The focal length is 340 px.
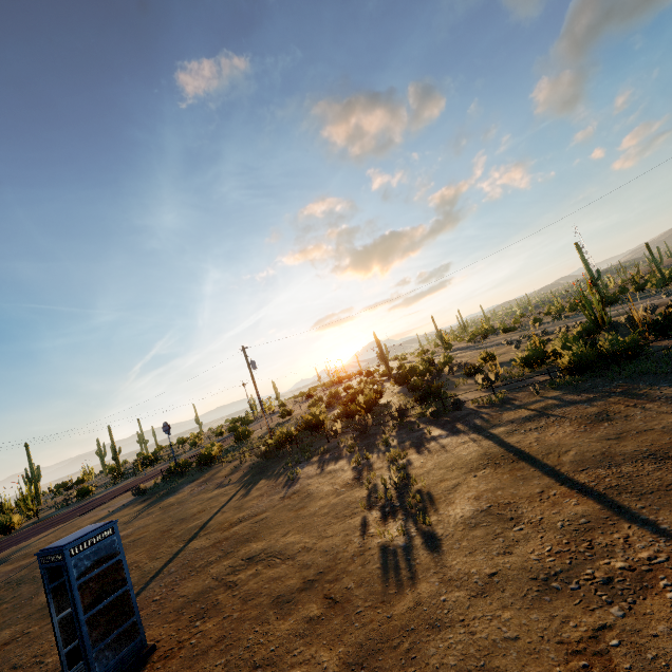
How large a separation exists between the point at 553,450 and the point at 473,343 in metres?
67.5

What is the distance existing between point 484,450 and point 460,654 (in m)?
7.69

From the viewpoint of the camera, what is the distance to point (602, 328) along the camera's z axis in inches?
1013

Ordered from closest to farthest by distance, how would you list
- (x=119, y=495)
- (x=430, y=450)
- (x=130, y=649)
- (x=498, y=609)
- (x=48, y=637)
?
(x=498, y=609) → (x=130, y=649) → (x=48, y=637) → (x=430, y=450) → (x=119, y=495)

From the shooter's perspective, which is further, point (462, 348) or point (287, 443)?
point (462, 348)

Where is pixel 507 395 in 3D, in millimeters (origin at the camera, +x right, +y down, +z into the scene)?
(9029, 3211, 17758)

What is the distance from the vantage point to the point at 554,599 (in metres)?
4.79

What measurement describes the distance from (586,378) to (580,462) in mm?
8726

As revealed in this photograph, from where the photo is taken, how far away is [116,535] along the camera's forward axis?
7052 millimetres

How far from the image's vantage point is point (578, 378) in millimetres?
15306

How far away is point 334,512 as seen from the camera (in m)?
10.6

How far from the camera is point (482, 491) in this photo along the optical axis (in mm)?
8611

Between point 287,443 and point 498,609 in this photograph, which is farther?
point 287,443

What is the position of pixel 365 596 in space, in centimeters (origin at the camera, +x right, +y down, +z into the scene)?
(54, 487, 628)

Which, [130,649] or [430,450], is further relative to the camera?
[430,450]

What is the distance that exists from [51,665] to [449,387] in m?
25.1

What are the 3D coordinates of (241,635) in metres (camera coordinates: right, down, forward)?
(-1.78, 5.67, 6.37)

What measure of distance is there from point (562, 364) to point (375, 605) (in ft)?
51.4

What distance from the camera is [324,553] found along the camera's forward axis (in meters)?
8.34

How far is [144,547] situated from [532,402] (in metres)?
17.5

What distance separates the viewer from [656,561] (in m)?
4.77

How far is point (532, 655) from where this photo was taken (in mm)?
4085

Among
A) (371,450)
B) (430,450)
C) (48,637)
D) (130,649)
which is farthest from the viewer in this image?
(371,450)
